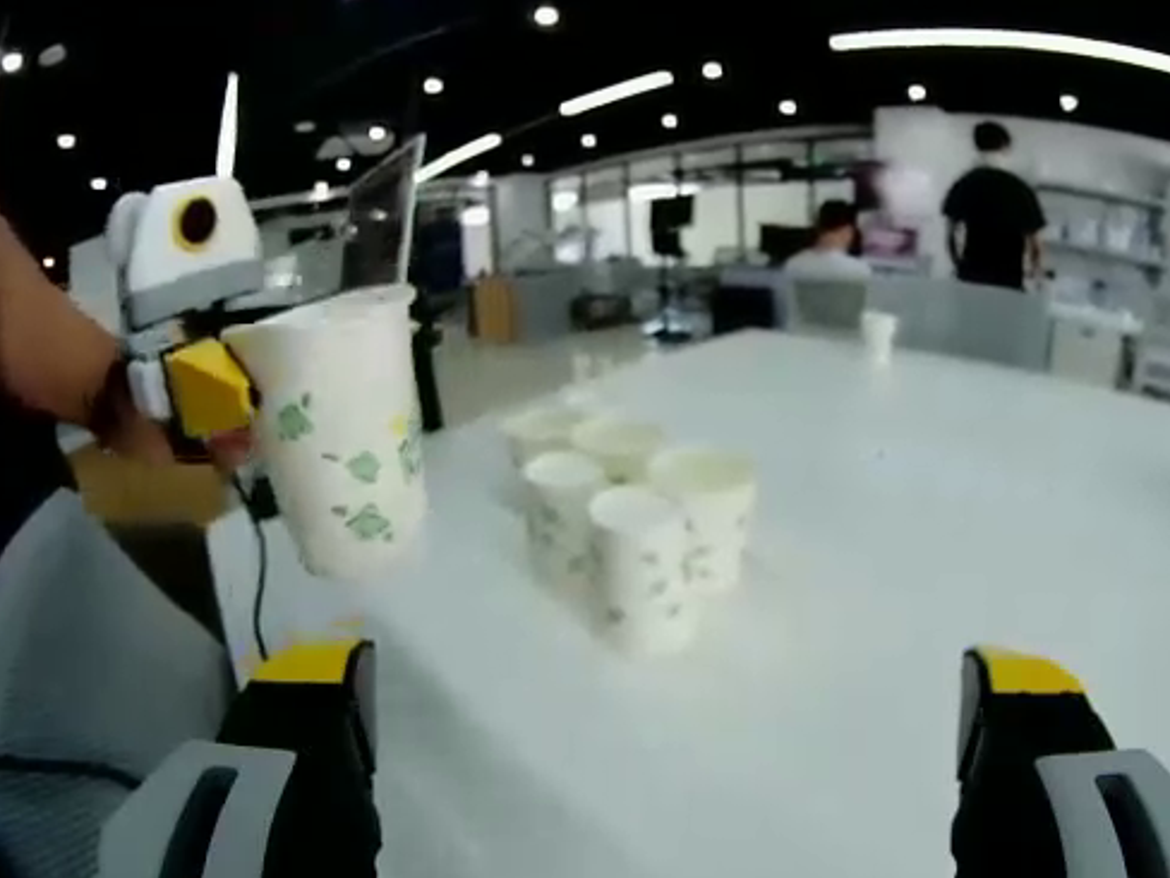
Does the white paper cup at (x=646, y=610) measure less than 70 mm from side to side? yes
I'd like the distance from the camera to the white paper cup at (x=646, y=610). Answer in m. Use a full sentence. The white paper cup at (x=646, y=610) is at a depth of 0.270 m.
